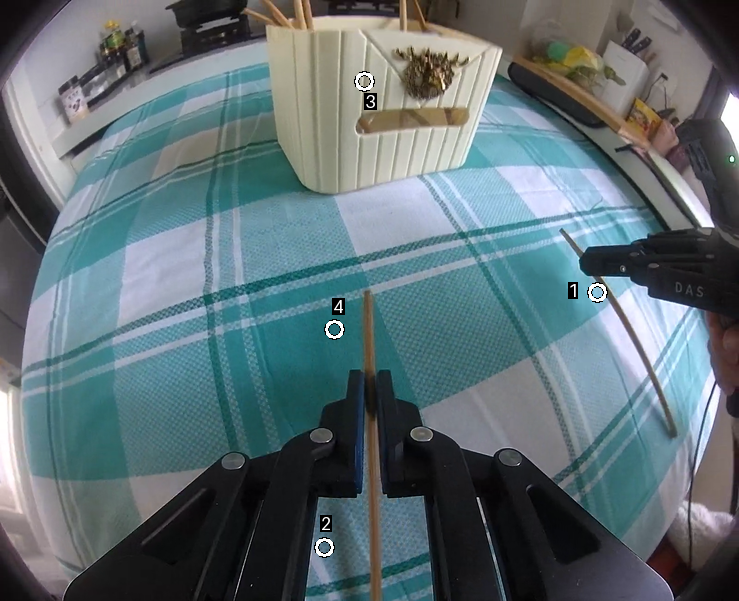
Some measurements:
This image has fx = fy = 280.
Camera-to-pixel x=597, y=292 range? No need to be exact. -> 0.18 meters.
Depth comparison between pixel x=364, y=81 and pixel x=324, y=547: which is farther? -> Pixel x=364, y=81.
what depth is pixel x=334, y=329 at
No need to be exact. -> 0.15 meters.
